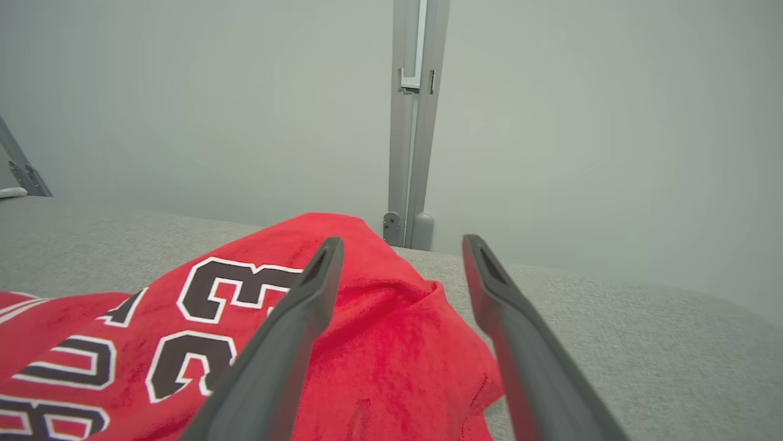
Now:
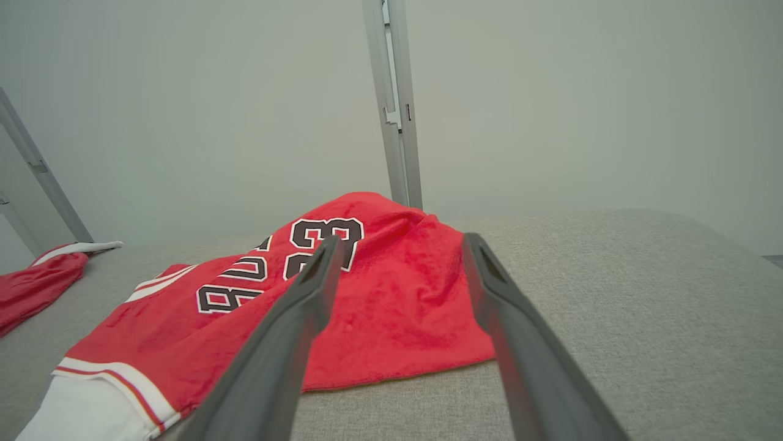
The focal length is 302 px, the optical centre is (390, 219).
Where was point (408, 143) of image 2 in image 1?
[423, 125]
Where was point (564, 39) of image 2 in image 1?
[674, 27]
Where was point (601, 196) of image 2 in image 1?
[644, 240]
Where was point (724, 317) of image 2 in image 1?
out of view
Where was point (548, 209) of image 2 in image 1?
[575, 242]
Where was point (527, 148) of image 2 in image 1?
[575, 164]
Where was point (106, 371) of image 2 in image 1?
out of view
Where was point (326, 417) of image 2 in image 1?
out of view
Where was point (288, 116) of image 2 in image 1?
[268, 53]
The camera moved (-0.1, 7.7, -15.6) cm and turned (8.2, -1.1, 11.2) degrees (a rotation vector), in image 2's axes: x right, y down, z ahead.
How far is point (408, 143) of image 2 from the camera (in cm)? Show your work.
Same point in image 1: (423, 125)
Lens distortion: small
Corrected for the turn = (423, 125) rotated by (-8.2, 1.1, -11.2) degrees = (413, 165)
Parallax in y = 165 - 143 = 22 px
Pixels from centre = 165 - 219 = -54 px
Depth = (focal length · move down - pixels from centre · move ahead) / parallax = (302 · 7.7 - (-54) · (-15.6)) / 22 = (2325.4 - 842.4) / 22 = 1483 / 22 = 67.4 cm
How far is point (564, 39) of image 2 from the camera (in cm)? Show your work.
Same point in image 1: (674, 27)
Lens distortion: too large to triangulate
Depth by eye ≈ 55.8 cm
